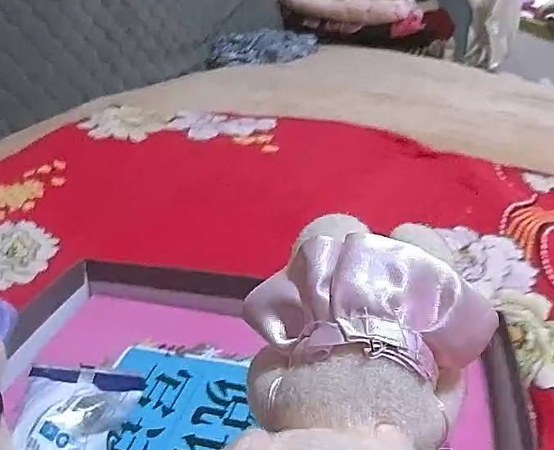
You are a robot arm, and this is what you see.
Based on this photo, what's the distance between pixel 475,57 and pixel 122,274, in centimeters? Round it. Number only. 244
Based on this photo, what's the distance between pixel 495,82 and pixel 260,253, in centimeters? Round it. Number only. 121
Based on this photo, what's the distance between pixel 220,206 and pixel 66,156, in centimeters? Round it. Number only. 25
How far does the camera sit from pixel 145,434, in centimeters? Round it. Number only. 24
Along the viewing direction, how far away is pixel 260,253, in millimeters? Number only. 411
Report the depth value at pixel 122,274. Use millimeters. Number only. 355
